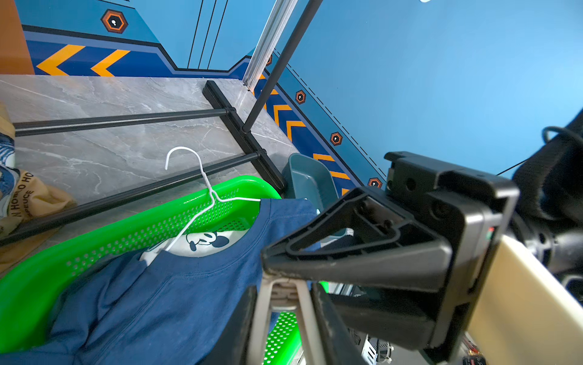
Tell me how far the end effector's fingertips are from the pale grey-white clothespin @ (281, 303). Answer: About 0.4 cm from the pale grey-white clothespin @ (281, 303).
